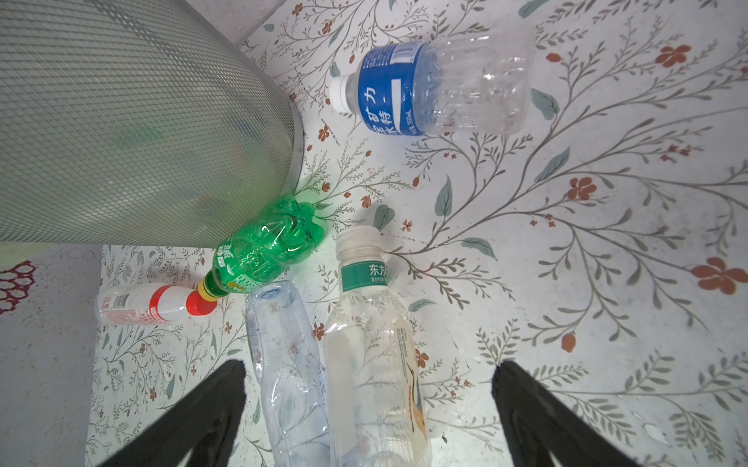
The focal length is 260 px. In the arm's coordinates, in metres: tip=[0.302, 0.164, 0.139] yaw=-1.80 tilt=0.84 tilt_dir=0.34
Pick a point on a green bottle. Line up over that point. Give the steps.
Green bottle: at (279, 240)
Going straight down, the gripper lands at: (458, 332)
Error right in the image ≈ -0.147 m
Error up in the image ≈ 0.071 m
Image right, in the arm's axes = (cos(yaw), sin(yaw)) = (cos(-1.80), sin(-1.80)) = (-0.227, -0.974)
Image up, in the arm's axes = (-sin(yaw), cos(yaw)) = (0.974, -0.227)
Move = error right * image right + error up * image up = -0.147 * (-0.227, -0.974) + 0.071 * (0.974, -0.227) = (0.103, 0.127) m
New position = tip + move = (0.302, 0.164) + (0.103, 0.127) = (0.405, 0.291) m
Distance to move = sqrt(0.103^2 + 0.127^2) = 0.164 m
Lined up already (within 0.02 m)? 0.164 >= 0.02, so no
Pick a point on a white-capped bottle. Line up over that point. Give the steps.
White-capped bottle: at (375, 407)
Going straight down, the gripper lands at: (458, 332)
Error right in the image ≈ -0.042 m
Error up in the image ≈ -0.040 m
Image right, in the arm's axes = (cos(yaw), sin(yaw)) = (cos(-1.80), sin(-1.80)) = (-0.227, -0.974)
Image up, in the arm's axes = (-sin(yaw), cos(yaw)) = (0.974, -0.227)
Move = error right * image right + error up * image up = -0.042 * (-0.227, -0.974) + (-0.040) * (0.974, -0.227) = (-0.029, 0.050) m
New position = tip + move = (0.302, 0.164) + (-0.029, 0.050) = (0.273, 0.214) m
Distance to move = sqrt((-0.029)^2 + 0.050^2) = 0.058 m
Lined up already (within 0.02 m)? 0.058 >= 0.02, so no
